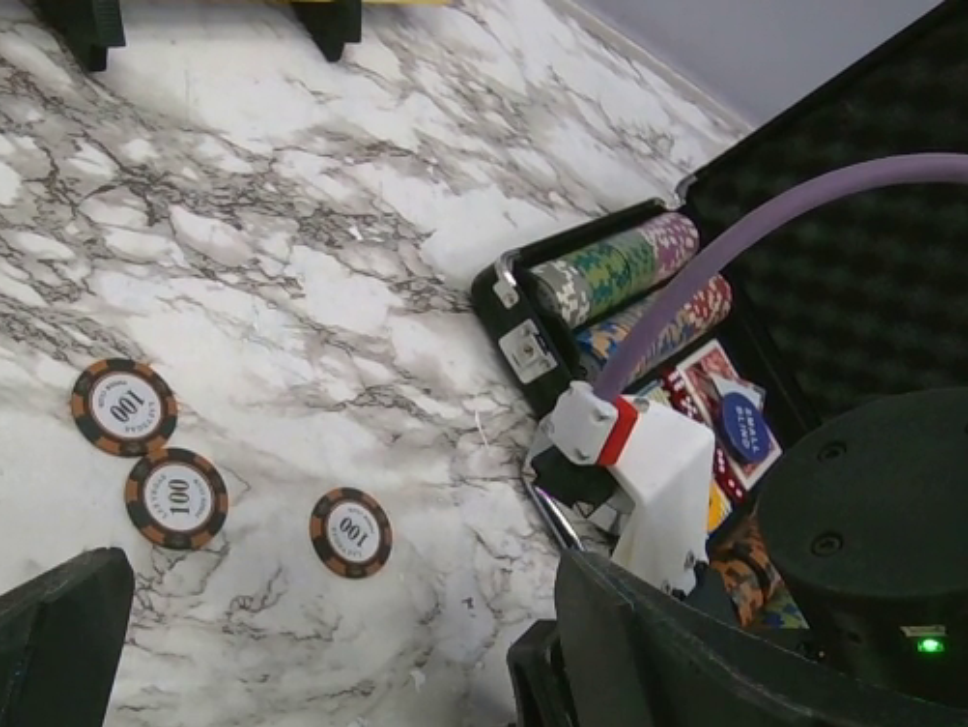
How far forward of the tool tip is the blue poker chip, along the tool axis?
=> 24.7 cm
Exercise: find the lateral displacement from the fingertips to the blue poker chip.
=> right: 24.0 cm
